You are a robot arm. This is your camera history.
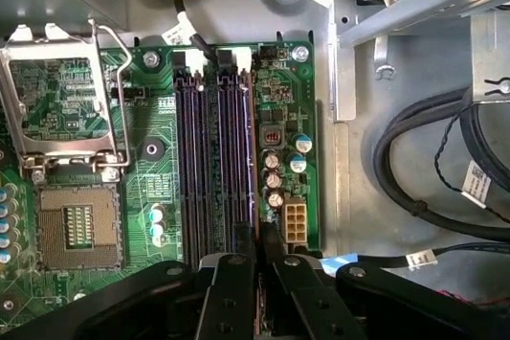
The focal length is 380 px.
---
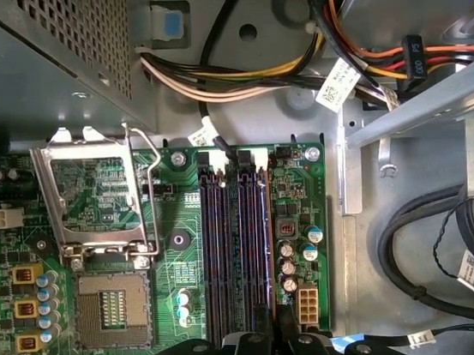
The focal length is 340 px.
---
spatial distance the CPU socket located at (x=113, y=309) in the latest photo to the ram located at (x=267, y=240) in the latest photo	4 in
